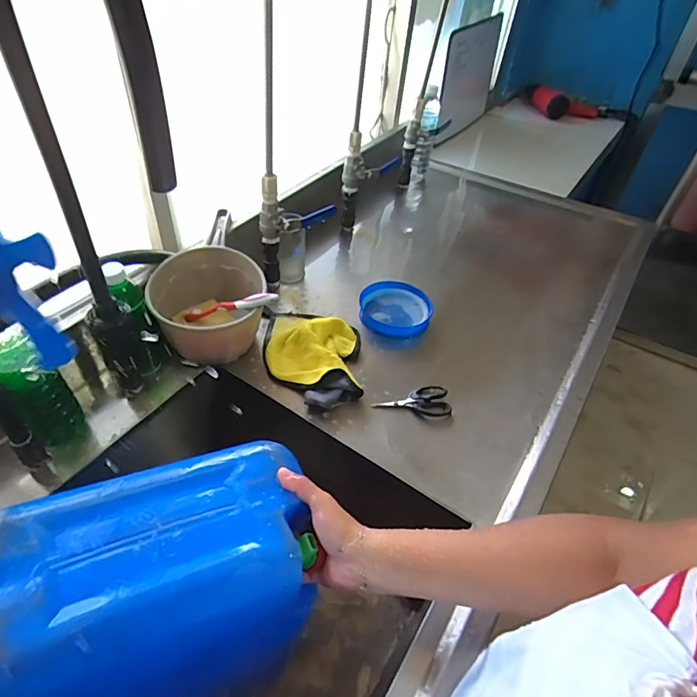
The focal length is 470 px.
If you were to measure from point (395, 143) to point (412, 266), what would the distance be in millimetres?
349

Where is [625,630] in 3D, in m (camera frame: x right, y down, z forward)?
(0.137, 0.140, 0.241)

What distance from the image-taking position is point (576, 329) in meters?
0.83

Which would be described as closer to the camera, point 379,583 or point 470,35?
point 379,583

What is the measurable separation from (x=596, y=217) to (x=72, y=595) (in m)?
1.18

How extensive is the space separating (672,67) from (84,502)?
2.13 meters

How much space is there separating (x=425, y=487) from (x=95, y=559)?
37.0 cm

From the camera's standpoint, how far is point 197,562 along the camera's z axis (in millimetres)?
401

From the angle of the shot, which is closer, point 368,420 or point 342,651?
point 368,420

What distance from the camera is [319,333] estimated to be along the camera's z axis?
2.327 ft

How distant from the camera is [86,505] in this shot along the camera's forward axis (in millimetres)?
409

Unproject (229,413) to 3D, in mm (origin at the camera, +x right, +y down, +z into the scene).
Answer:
(-178, 97, 677)

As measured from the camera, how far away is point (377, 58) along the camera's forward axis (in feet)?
3.73

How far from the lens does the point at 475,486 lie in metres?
0.59

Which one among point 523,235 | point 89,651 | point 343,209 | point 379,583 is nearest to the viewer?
point 89,651

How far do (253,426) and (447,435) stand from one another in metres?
0.28

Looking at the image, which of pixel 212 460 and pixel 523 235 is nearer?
pixel 212 460

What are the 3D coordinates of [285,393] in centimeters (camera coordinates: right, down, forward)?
(-9.2, 6.5, 66.0)

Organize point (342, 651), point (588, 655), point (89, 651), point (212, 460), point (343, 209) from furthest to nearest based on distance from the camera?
point (343, 209) → point (342, 651) → point (212, 460) → point (89, 651) → point (588, 655)

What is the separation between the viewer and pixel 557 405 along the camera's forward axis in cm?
69.0

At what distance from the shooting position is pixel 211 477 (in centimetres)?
46.4

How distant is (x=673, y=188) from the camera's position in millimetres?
2288

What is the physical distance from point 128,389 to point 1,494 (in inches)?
7.71
